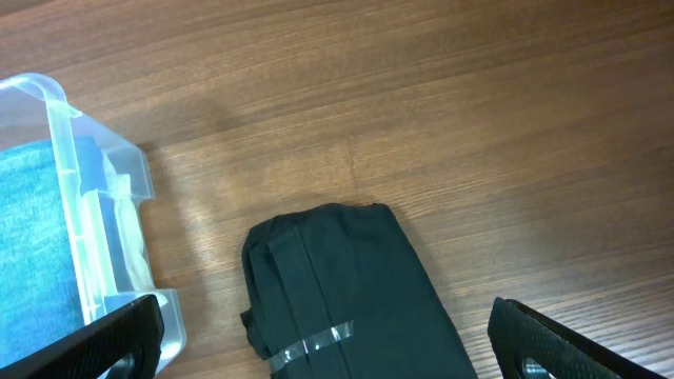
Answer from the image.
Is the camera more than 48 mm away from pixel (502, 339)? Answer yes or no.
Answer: yes
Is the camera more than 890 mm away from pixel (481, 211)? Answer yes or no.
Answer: no
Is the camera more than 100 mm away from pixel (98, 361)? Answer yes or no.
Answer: no
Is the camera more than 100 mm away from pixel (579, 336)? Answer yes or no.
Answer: no
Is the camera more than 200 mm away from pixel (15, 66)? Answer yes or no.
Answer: yes
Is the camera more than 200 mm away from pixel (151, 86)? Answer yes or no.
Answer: yes
